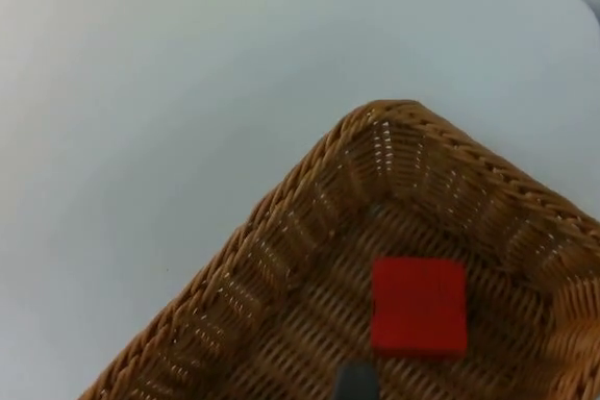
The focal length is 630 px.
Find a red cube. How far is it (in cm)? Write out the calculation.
Position in the image: (419, 318)
Edges: (419, 258), (419, 355)
Size in pixels = 355 - 258 = 97 px
Physical size ≈ 5.1 cm
Depth = focal length × physical size / size in pixels = 630 × 5.1 / 97 = 33.1 cm
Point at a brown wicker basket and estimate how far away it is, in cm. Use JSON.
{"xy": [261, 328], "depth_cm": 38.9}
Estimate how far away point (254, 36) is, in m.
0.477
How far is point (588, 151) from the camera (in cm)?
41.8
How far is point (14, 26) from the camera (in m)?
0.503
